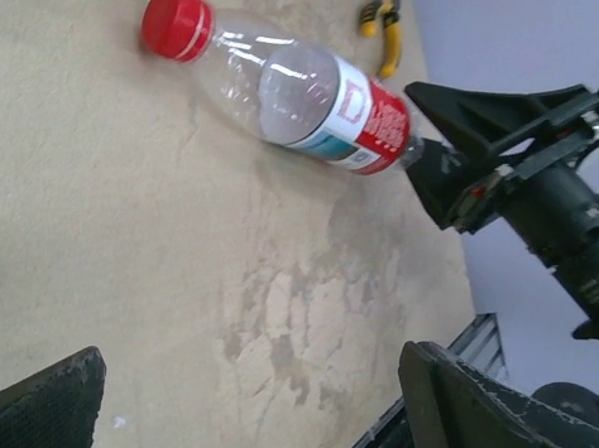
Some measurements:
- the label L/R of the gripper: Right
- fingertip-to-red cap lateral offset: Left by 1.8 in
